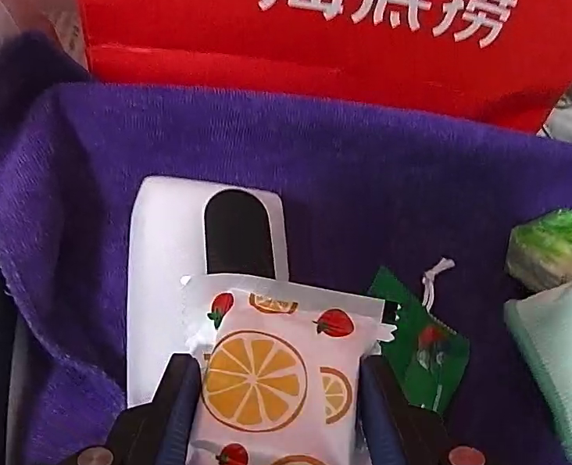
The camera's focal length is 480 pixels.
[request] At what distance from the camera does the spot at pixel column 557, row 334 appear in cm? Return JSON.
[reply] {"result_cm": 15.9}
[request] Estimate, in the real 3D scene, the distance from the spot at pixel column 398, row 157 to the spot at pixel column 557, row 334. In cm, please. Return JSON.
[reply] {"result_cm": 10.2}
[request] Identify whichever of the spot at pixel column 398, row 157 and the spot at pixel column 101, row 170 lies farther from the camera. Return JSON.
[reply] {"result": "spot at pixel column 398, row 157"}
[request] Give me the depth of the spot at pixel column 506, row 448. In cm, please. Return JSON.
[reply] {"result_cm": 16.8}
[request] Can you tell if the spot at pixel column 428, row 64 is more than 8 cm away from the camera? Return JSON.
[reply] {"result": true}
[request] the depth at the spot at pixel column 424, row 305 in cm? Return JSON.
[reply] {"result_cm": 19.1}
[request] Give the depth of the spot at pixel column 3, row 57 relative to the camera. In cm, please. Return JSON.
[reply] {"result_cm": 15.4}
